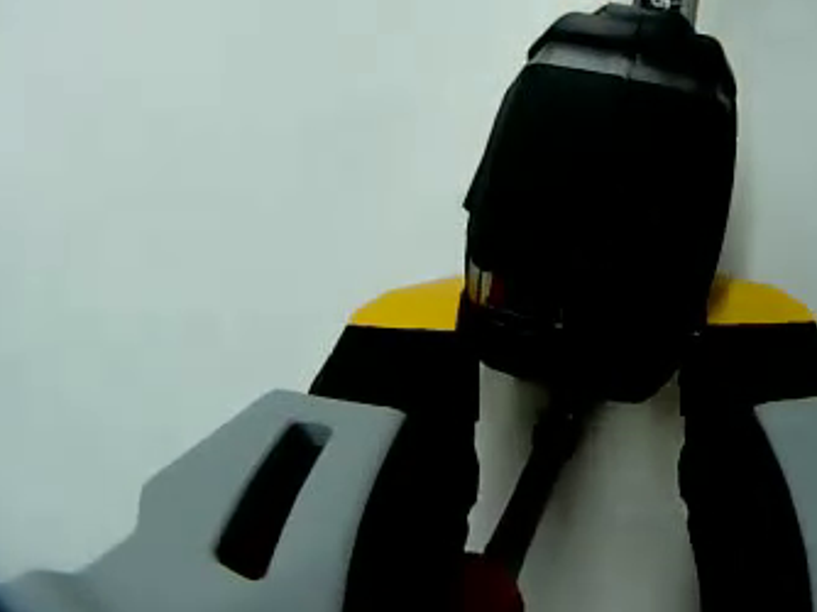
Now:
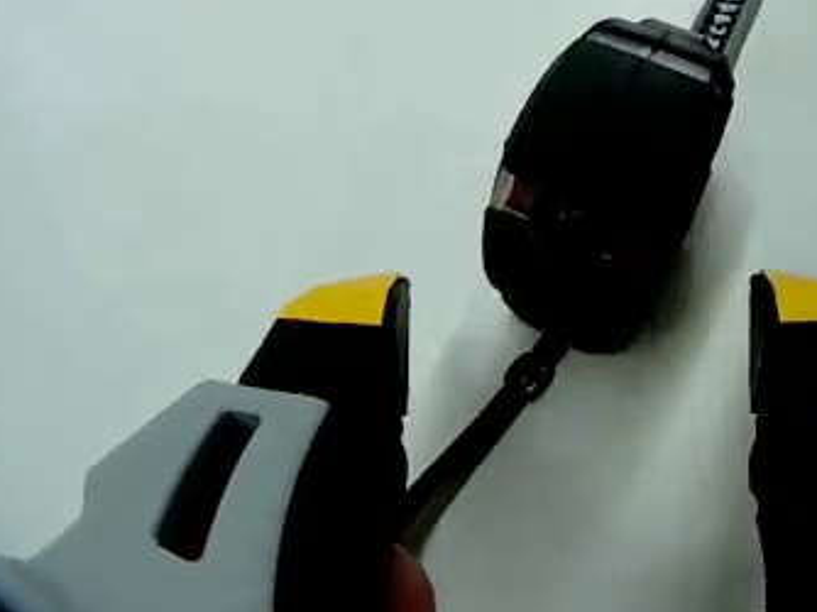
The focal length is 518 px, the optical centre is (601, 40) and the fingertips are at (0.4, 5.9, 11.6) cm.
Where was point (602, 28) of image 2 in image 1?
[557, 35]
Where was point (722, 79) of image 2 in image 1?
[720, 81]
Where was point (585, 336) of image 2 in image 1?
[614, 392]
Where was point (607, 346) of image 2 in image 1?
[646, 393]
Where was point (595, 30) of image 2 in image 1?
[549, 41]
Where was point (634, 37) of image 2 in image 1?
[600, 44]
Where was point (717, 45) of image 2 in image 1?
[672, 10]
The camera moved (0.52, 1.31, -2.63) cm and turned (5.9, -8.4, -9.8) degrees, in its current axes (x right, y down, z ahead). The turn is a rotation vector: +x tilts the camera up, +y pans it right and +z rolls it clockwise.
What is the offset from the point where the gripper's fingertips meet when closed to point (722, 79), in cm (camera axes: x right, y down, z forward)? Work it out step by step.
Same point in image 1: (720, 81)
Lens distortion: small
Without the rotation = (720, 81) rotated by (-5.9, 8.4, 9.8) degrees = (792, 166)
Shift in y = 166 − 79 = 87 px
Pixels from centre = 166 − 40 = 126 px
Depth = (focal length × move down − pixels from centre × move ahead) / shift = (518 × 1.31 − 126 × (-2.63)) / 87 = (678.58 − (-331.38)) / 87 = 1009.96 / 87 = 11.6 cm
Right of the camera = (x − centre x) × depth / focal length = (722 − 601) × 11.6 / 518 = 2.7 cm
Down from the camera = (y − centre y) × depth / focal length = (79 − 40) × 11.6 / 518 = 0.9 cm
Offset = (right, down, depth) − fingertips = (2.7, 0.9, 11.6) − (0.4, 5.9, 11.6) = (2.3, -5.0, 0.0) cm
Between the fingers? no
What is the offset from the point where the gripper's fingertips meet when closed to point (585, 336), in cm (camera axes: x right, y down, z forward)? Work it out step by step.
Same point in image 1: (614, 392)
Lens distortion: too large to triangulate
Estimated depth ≈ 12.5 cm
Right of the camera ≈ -0.4 cm
Down from the camera ≈ 8.1 cm
Offset = (right, down, depth) − fingertips = (-0.4, 8.1, 12.5) − (0.4, 5.9, 11.6) = (-0.8, 2.2, 0.9) cm
Between the fingers? no
